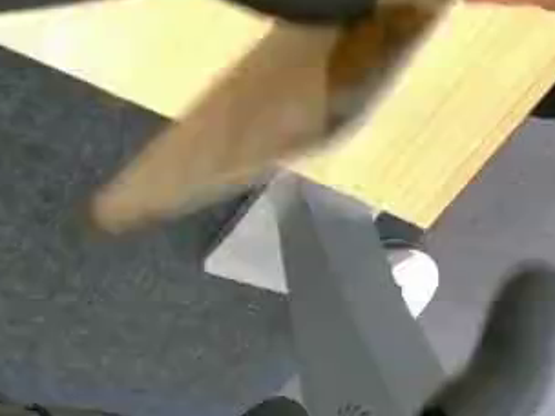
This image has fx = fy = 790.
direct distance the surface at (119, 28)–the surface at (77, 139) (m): 1.06
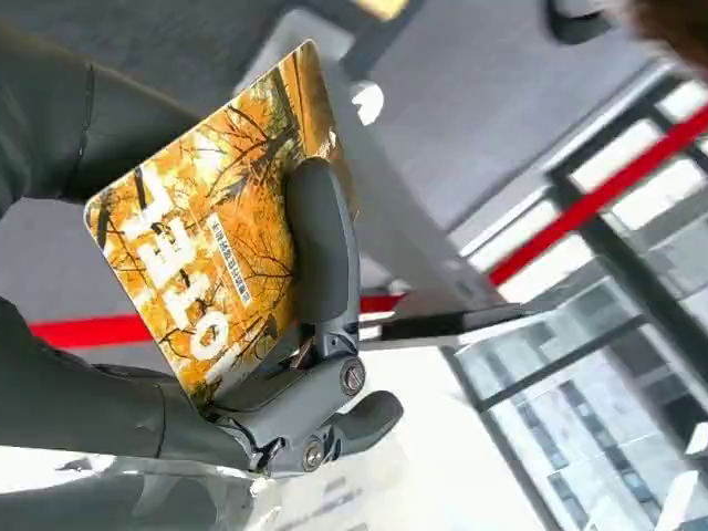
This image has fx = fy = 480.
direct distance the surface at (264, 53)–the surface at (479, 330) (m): 1.10
